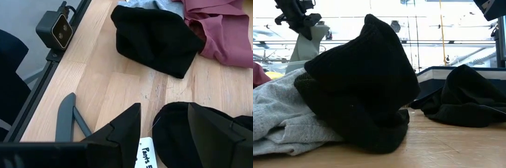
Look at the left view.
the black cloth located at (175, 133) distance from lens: 20.3 cm
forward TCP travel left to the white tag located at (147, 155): 7.0 cm
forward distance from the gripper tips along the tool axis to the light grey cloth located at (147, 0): 22.5 cm
